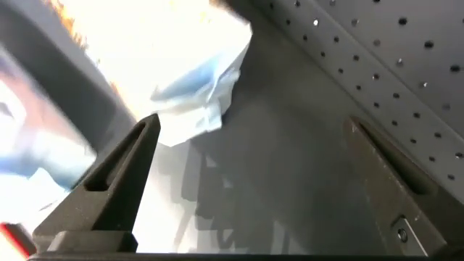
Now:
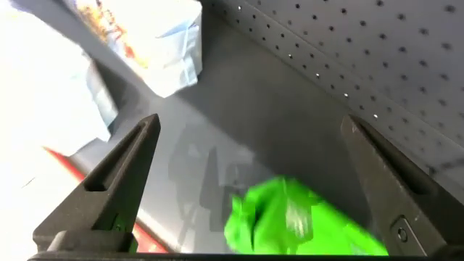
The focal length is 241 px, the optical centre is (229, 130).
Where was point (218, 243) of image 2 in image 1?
out of view
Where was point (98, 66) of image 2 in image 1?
[74, 77]
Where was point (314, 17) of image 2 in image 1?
[425, 41]
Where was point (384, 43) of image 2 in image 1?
out of view
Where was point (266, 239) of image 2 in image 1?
out of view
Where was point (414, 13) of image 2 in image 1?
out of view
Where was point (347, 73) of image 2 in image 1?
[452, 134]
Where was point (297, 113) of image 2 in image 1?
[356, 175]
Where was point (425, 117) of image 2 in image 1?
out of view
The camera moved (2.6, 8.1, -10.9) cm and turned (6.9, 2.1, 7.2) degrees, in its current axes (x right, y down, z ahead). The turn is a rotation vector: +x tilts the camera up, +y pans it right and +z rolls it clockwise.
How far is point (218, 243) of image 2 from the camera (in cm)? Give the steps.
In image 1: out of view, so can't triangulate
Depth by eye ≈ 25.0 cm
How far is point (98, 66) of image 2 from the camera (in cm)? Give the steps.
In image 1: (74, 77)
Lens distortion: small
Corrected for the turn = (74, 77) rotated by (-6.9, -2.1, -7.2) degrees = (60, 126)
Parallax in y = 126 − 66 = 60 px
Pixels from centre = 126 − 130 = -4 px
Depth = (focal length × move down − pixels from centre × move ahead) / parallax = (241 × 8.1 − (-4) × (-10.9)) / 60 = (1952.1 − 43.6) / 60 = 1908.5 / 60 = 31.8 cm
